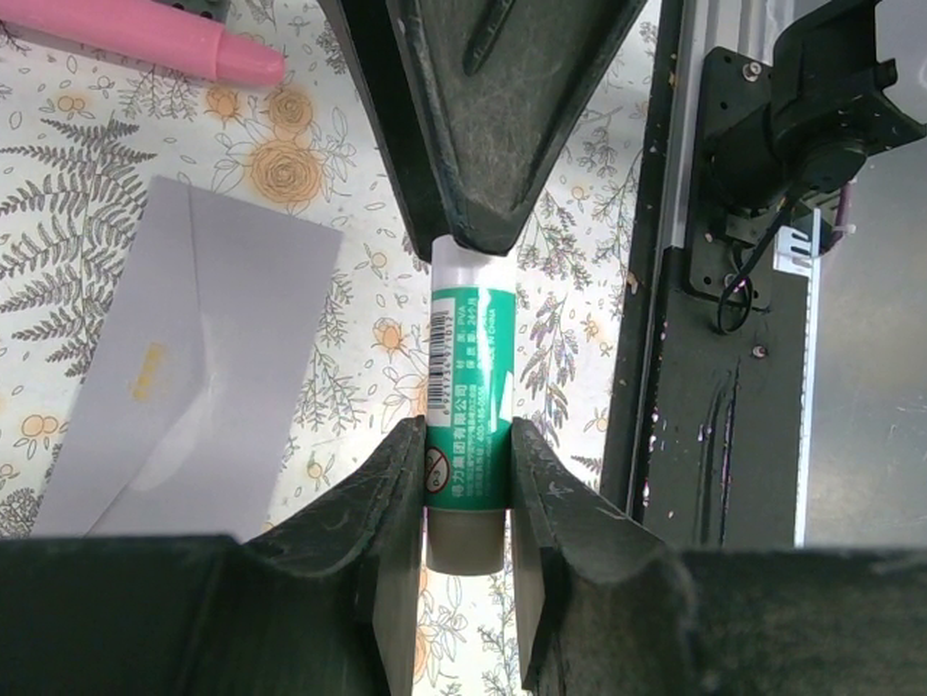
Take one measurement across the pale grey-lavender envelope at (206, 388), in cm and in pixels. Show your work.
Actual size ≈ 11.0 cm
Edge pixels: (94, 353), (292, 415)
Size in the image = √((292 - 94)² + (415 - 353)²) = 207 px
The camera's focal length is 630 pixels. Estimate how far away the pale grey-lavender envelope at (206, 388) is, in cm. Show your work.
Distance = focal length · actual size / size in the image = 630 · 11.0 / 207 = 33.5 cm
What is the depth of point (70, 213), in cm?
34.2
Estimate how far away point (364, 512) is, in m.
0.09
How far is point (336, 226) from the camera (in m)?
0.38
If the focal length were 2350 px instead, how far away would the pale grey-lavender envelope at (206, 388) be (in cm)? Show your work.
Distance = focal length · actual size / size in the image = 2350 · 11.0 / 207 = 124.9 cm
